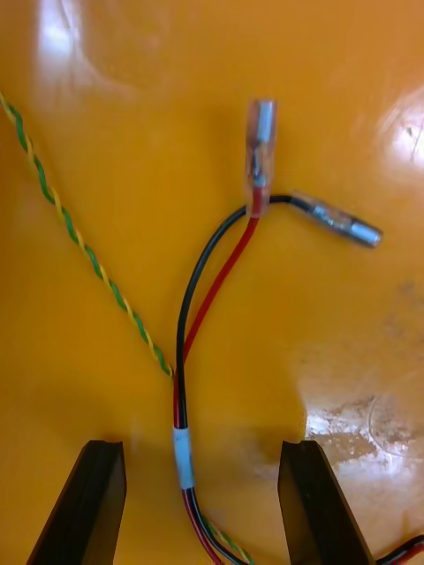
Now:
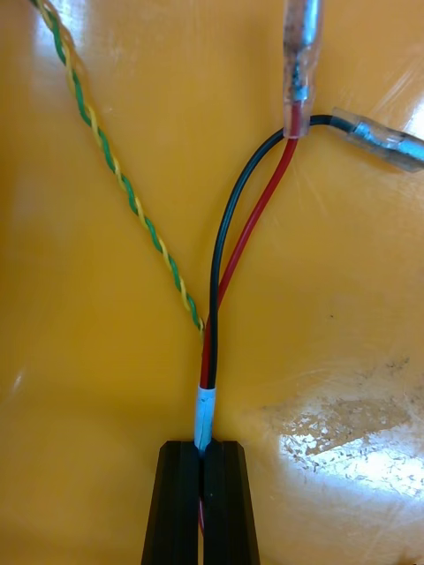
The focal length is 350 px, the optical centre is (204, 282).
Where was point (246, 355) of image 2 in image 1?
[218, 396]
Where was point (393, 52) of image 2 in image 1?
[345, 136]
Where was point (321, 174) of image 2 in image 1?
[283, 240]
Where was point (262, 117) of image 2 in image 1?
[229, 192]
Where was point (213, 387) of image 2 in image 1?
[185, 426]
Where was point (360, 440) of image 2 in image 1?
hidden
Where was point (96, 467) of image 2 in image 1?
hidden
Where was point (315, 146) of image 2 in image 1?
[277, 217]
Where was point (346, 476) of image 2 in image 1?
hidden
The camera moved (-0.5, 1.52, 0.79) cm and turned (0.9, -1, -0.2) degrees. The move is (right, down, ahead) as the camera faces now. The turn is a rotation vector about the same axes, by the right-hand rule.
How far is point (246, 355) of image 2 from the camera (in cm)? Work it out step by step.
Same point in image 1: (218, 396)
Lens distortion: small
Corrected for the turn = (218, 396) rotated by (-0.9, 1, 0.2) degrees = (224, 402)
Parallax in y = 402 - 355 = 47 px
Pixels from centre = 402 - 282 = 120 px
Depth = (focal length * move down - pixels from centre * move ahead) / parallax = (350 * 1.52 - 120 * 0.79) / 47 = (532 - 94.8) / 47 = 437.2 / 47 = 9.3 cm
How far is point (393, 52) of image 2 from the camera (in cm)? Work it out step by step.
Same point in image 1: (345, 136)
Lens distortion: small
Corrected for the turn = (345, 136) rotated by (-0.9, 1, 0.2) degrees = (352, 142)
Parallax in y = 142 - 52 = 90 px
Pixels from centre = 142 - 282 = -140 px
Depth = (focal length * move down - pixels from centre * move ahead) / parallax = (350 * 1.52 - (-140) * 0.79) / 90 = (532 - (-110.6)) / 90 = 642.6 / 90 = 7.1 cm
